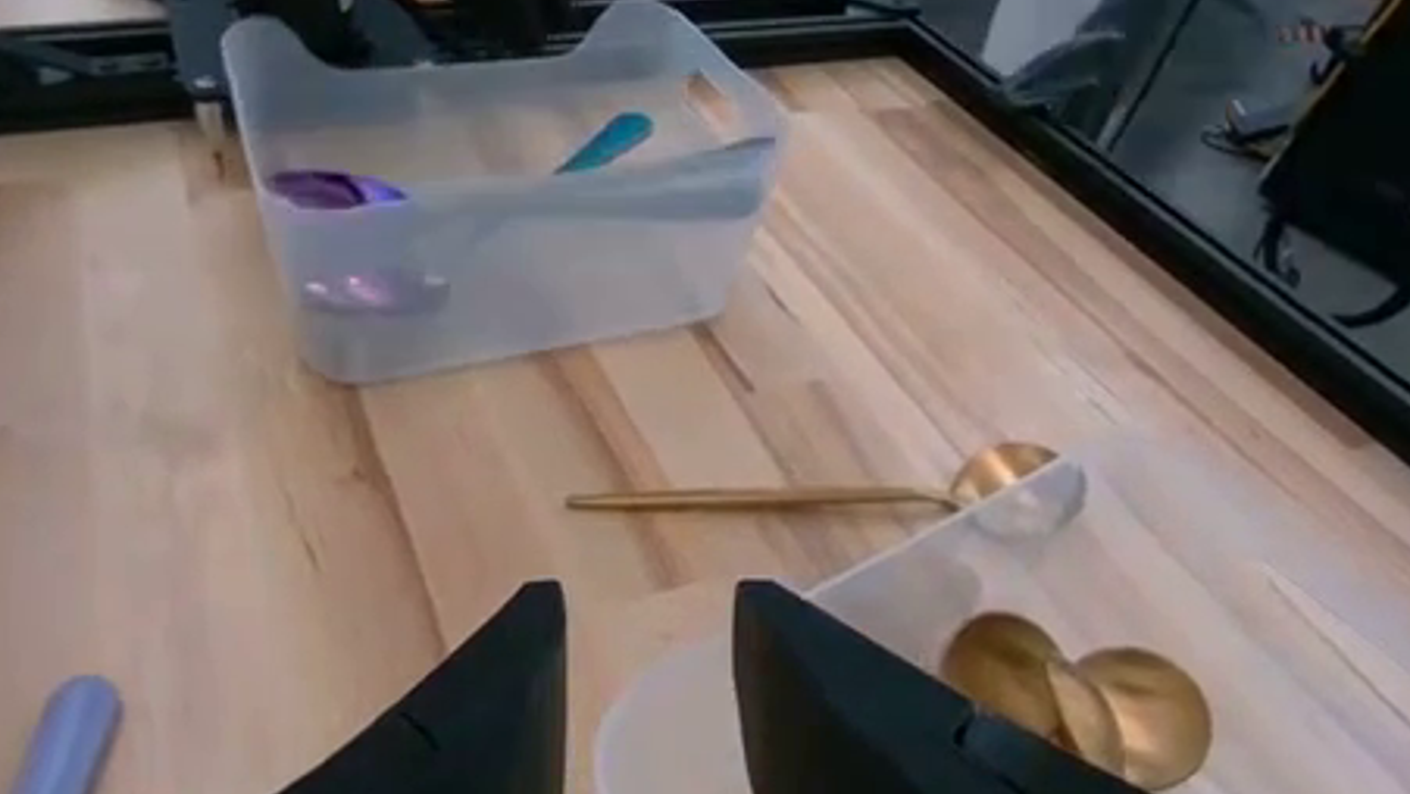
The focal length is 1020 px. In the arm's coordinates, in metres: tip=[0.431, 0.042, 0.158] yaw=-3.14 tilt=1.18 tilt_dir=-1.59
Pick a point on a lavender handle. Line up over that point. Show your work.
Lavender handle: pixel (85, 708)
Going straight down, the gripper lands: below the image
Error right in the image ≈ -0.131 m
Error up in the image ≈ 0.081 m
Image right, in the arm's axes = (cos(yaw), sin(yaw)) = (cos(-3.14), sin(-3.14)) = (-1.000, -0.002)
Image up, in the arm's axes = (-sin(yaw), cos(yaw)) = (0.002, -1.000)
Move = error right * image right + error up * image up = -0.131 * (-1.000, -0.002) + 0.081 * (0.002, -1.000) = (0.131, -0.081) m
Target = tip + move = (0.431, 0.042) + (0.131, -0.081) = (0.562, -0.039) m
Length of the move = sqrt(0.131^2 + (-0.081)^2) = 0.154 m
Lined up before the move (within 0.02 m)? 0.154 >= 0.02, so no
